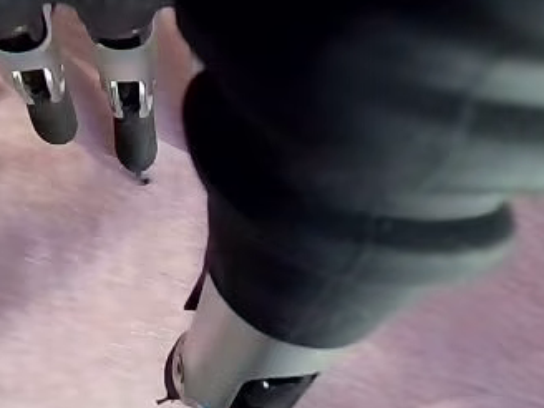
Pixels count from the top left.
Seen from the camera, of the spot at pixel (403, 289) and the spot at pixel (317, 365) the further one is the spot at pixel (317, 365).
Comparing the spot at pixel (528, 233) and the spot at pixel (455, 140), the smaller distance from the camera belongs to the spot at pixel (455, 140).
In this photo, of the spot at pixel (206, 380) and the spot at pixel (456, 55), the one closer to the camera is the spot at pixel (456, 55).
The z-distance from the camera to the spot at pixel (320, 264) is 2.8 inches.
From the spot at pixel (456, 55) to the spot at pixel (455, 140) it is 0.4 inches.
